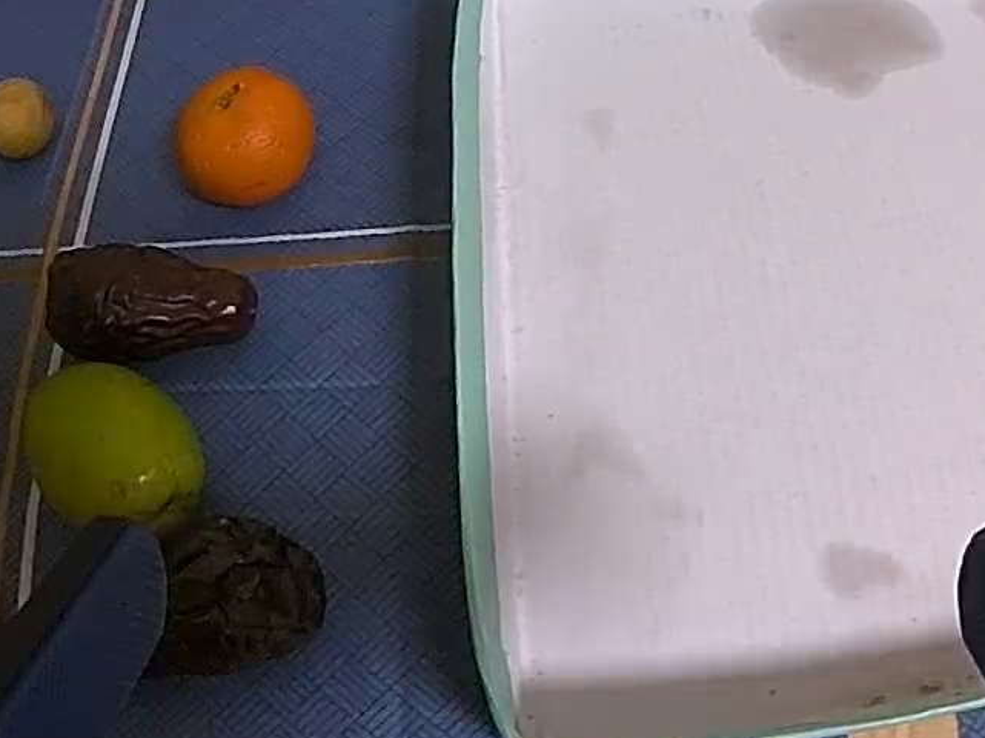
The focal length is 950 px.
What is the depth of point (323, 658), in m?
0.191
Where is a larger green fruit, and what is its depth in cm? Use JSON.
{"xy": [111, 445], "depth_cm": 18.7}
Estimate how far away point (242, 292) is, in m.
0.226
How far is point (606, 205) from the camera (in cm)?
24.9
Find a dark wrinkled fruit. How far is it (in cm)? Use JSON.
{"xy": [248, 597], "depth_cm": 16.9}
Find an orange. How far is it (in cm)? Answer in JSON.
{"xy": [248, 125], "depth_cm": 23.6}
